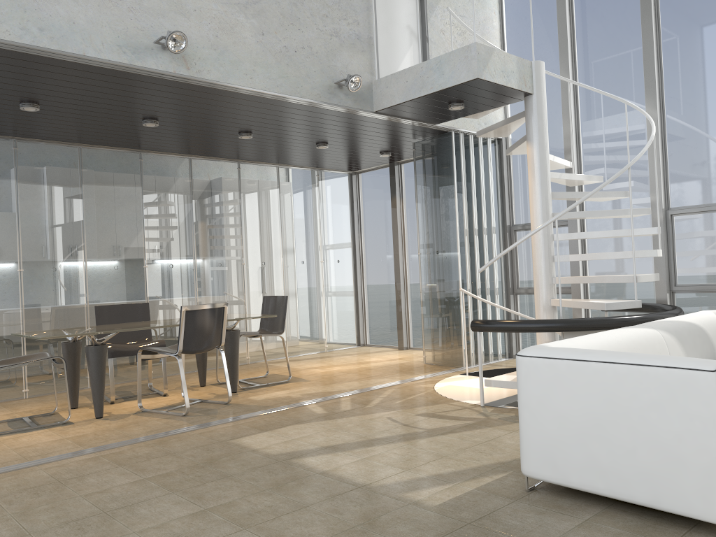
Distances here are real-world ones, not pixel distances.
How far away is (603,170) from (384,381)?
328cm

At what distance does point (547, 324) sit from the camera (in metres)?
4.70

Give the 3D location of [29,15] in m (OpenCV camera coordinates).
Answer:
(-2.13, -1.64, 4.01)

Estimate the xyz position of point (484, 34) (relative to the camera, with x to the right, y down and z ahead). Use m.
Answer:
(1.50, -2.78, 7.37)

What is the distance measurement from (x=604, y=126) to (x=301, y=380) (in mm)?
4275

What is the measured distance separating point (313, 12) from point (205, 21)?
1156 mm

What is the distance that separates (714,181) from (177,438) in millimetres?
5336

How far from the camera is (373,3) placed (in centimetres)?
609

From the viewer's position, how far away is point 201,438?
4411mm

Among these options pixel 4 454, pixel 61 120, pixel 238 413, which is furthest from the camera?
pixel 61 120

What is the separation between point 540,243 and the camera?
5.72 metres

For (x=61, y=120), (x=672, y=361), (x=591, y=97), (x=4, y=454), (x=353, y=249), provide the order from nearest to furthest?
1. (x=672, y=361)
2. (x=4, y=454)
3. (x=61, y=120)
4. (x=591, y=97)
5. (x=353, y=249)

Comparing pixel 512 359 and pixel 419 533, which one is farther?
pixel 512 359

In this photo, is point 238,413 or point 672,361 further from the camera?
point 238,413

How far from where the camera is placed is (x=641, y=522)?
264 cm

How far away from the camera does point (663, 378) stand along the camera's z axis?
2.52 m

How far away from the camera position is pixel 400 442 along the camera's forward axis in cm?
405

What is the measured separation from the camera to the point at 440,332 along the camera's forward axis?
721 cm

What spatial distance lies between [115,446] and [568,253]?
16.8 ft

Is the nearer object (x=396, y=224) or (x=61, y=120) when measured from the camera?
(x=61, y=120)

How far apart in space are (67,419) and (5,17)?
309 centimetres

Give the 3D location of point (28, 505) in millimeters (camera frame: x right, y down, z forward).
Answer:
(-1712, 1229, 3220)

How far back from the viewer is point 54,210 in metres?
6.66
